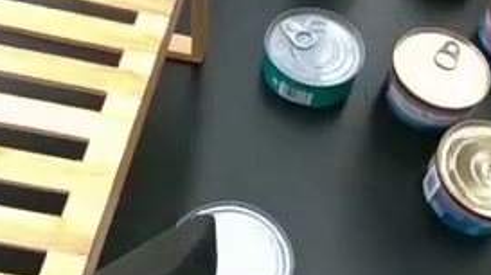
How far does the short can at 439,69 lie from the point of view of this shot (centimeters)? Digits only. 49
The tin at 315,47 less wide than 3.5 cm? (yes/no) no
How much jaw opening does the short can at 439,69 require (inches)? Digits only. 3
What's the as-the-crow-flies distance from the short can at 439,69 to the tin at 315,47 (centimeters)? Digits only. 11
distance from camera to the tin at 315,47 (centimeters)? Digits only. 49
